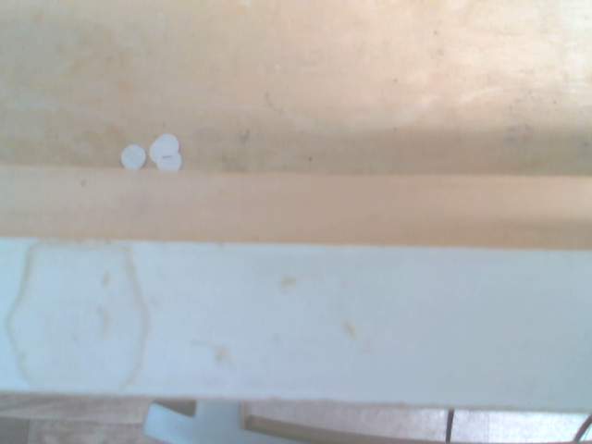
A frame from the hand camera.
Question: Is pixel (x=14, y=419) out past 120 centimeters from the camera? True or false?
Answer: false

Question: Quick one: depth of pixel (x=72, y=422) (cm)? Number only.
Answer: 88.2

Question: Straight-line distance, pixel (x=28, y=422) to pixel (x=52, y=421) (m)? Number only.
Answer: 0.039

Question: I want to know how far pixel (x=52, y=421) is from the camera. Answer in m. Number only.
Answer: 0.885

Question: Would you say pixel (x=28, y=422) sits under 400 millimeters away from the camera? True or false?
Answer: false

